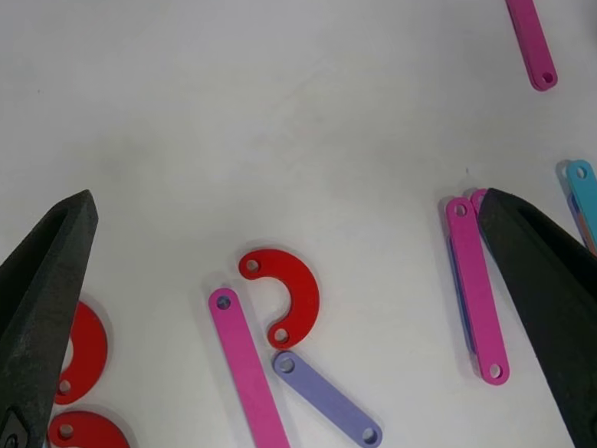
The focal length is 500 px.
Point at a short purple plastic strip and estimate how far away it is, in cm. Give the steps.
Position in the image: (290, 367)
Edge pixels: (276, 355), (379, 444)
Size in the image = √((379 - 276)² + (444 - 355)²) = 136 px
Real size ≈ 9.0 cm
Depth = focal length · real size / size in the image = 500 · 9.0 / 136 = 33.1 cm
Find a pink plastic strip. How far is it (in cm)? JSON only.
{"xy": [267, 428], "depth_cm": 31.2}
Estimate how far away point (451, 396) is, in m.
0.337
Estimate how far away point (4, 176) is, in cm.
33.5
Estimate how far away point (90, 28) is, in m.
0.361
